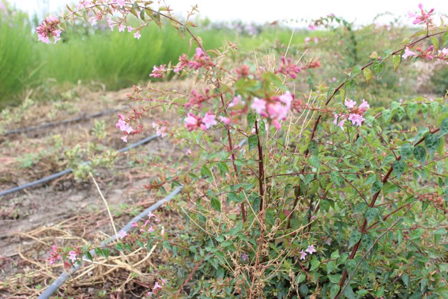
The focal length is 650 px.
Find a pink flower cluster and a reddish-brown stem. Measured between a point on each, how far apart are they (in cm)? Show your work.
Pink flower cluster: pixel (274, 108), depth: about 100.7 cm
Reddish-brown stem: pixel (332, 97), depth: about 141.6 cm
Difference in the image plane: about 16.6 cm
Depth difference = 141.6 - 100.7 = 40.9 cm
Total distance = sqrt(difference in the image plane^2 + depth difference^2) = sqrt(16.6^2 + 40.9^2) = 44.1 cm
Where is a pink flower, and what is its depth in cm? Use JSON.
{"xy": [49, 30], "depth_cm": 140.2}
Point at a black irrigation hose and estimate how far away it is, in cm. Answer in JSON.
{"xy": [61, 122], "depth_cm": 345.2}
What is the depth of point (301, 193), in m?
1.52
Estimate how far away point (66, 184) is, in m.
2.54
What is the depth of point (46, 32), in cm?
140.0
